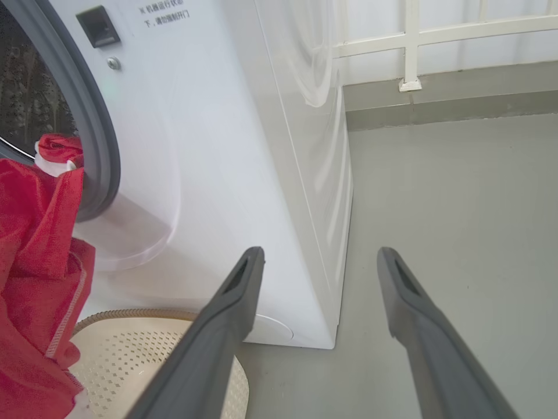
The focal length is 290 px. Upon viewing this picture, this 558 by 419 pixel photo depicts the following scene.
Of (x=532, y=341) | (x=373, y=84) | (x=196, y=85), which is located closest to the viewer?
(x=196, y=85)

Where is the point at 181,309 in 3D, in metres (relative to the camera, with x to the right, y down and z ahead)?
(-0.141, 0.146, 0.421)

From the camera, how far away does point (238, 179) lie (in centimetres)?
23.3

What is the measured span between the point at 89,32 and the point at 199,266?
22.3cm

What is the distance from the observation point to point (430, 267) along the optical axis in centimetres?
49.8

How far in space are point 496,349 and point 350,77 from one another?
1008 millimetres

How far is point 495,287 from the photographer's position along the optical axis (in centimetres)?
43.2

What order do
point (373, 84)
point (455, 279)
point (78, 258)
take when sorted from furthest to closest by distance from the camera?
point (373, 84) > point (455, 279) > point (78, 258)

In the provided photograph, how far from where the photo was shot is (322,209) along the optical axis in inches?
14.38

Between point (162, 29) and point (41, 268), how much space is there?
0.220 m

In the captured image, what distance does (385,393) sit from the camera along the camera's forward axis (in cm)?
36.6

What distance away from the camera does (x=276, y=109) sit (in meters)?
0.227

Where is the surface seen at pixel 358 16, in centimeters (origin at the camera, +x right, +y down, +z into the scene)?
(25.8, -62.2, 93.7)

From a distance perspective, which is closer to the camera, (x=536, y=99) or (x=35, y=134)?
(x=35, y=134)

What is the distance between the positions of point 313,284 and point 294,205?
0.107 m

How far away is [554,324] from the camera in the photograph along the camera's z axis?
1.182 ft

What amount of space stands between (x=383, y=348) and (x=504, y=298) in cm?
22.0

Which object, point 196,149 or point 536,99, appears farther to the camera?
point 536,99

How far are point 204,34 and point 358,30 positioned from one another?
0.981 m

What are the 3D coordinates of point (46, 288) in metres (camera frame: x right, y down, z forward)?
(-0.200, 0.068, 0.257)

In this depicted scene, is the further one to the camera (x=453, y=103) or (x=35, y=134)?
(x=453, y=103)

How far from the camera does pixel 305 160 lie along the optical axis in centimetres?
29.8

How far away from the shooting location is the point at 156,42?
0.595ft
